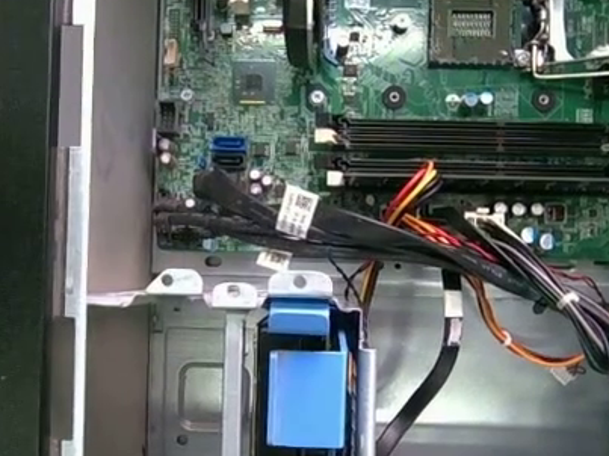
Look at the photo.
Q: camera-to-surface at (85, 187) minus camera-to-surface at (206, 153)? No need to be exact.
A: Close to -15 cm.
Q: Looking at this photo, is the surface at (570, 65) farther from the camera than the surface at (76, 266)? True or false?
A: true
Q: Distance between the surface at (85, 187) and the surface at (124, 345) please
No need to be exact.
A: About 13 cm.
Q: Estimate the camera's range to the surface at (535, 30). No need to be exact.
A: I'd say 31 cm.
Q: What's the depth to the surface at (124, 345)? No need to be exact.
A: Roughly 27 cm from the viewpoint.
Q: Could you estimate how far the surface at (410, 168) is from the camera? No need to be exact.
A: Estimated at 30 cm.
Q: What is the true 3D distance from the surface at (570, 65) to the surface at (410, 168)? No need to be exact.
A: About 10 cm apart.
